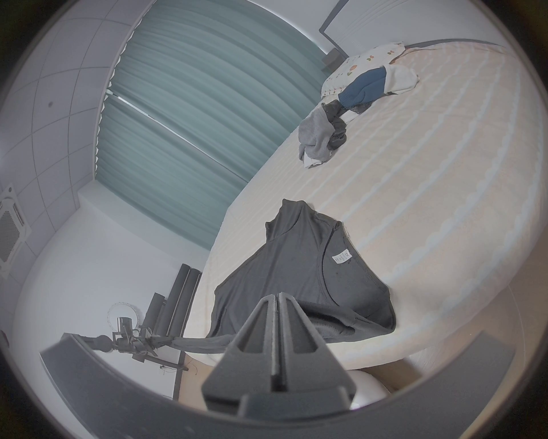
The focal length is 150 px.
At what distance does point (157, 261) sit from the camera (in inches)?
76.45

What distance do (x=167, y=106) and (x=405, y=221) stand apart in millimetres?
2228

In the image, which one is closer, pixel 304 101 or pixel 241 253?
pixel 241 253

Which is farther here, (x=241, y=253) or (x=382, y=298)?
(x=241, y=253)

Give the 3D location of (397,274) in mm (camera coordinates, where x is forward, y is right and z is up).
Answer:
(155, 166, -73)

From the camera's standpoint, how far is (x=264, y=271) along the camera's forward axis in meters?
0.412

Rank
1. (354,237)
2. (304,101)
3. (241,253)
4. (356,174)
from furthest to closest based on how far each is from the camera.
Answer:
(304,101)
(241,253)
(356,174)
(354,237)

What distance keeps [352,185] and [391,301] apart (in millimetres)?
248

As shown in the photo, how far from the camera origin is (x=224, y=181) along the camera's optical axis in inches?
74.21

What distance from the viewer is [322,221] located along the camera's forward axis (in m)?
0.325

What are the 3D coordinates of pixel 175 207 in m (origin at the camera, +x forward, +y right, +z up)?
(2.095, -1.564, 0.186)

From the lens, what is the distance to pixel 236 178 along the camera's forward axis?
185.3cm

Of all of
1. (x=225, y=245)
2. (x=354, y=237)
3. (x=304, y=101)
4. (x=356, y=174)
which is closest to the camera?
(x=354, y=237)

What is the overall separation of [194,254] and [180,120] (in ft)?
7.011

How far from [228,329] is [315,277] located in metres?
0.343

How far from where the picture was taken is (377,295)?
0.159m

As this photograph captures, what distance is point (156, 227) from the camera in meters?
2.217

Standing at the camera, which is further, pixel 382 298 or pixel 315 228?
pixel 315 228

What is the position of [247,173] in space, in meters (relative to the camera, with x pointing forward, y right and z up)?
(1.810, -0.337, 0.580)

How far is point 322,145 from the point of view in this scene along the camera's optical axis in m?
0.424

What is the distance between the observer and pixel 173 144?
60.36 inches

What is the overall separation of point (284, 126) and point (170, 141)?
1.430 metres

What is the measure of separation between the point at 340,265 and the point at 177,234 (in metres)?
2.884
